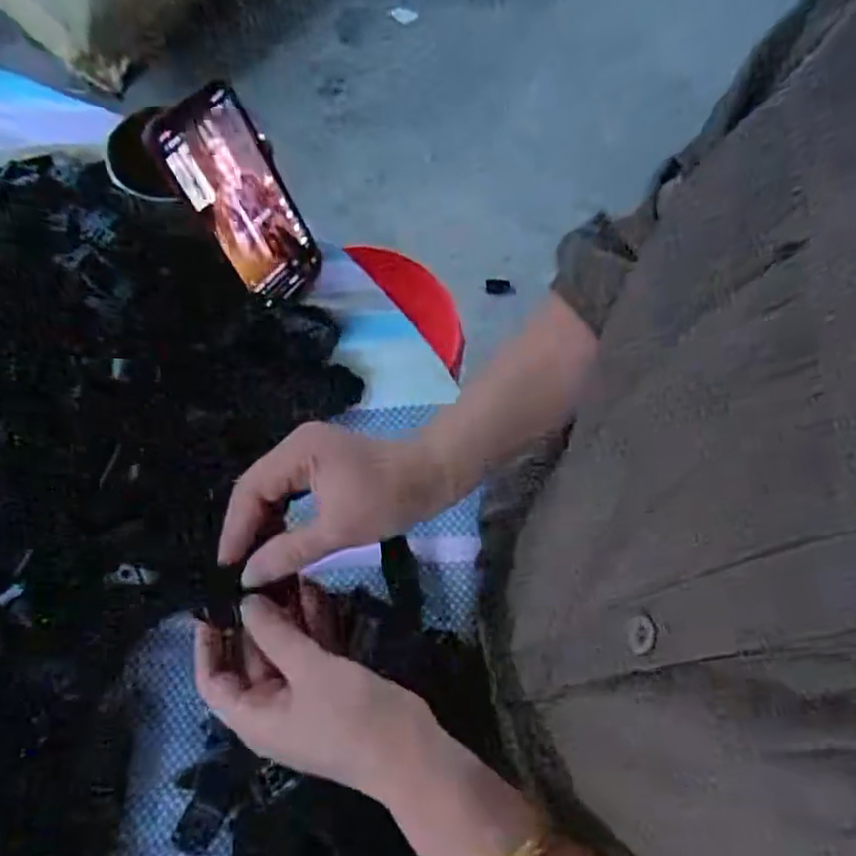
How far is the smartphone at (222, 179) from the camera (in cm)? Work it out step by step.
Edges: (179, 101), (299, 296)
Actual span across the view ≈ 16.7 cm
Span in the image = √((299 − 179)² + (296 − 101)²) = 229 px
Focal length ≈ 720 px
Depth = focal length × actual span ÷ span in the image = 720 × 16.7 ÷ 229 = 52.5 cm
